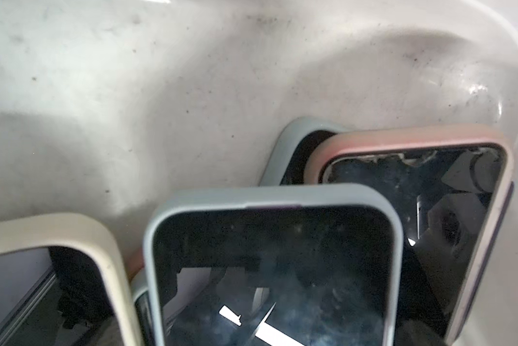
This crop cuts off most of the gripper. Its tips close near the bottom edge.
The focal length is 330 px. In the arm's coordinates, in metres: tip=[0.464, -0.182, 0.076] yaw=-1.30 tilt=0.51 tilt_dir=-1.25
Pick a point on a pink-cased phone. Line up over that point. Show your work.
Pink-cased phone: pixel (440, 171)
Spot straight below the gripper: (258, 328)
Error right in the picture ≈ 0.079 m
Error up in the picture ≈ 0.029 m
Picture right, in the arm's axes = (cos(yaw), sin(yaw)) = (cos(-1.30), sin(-1.30)) = (0.267, -0.964)
Picture up, in the arm's axes = (-sin(yaw), cos(yaw)) = (0.964, 0.267)
Move = error right × picture right + error up × picture up = 0.079 × (0.267, -0.964) + 0.029 × (0.964, 0.267) = (0.049, -0.068) m
Goal = tip + move = (0.464, -0.182) + (0.049, -0.068) = (0.513, -0.250) m
Length of the move = √(0.049² + (-0.068)²) = 0.084 m
Lined up already (within 0.02 m)? 0.084 ≥ 0.02, so no
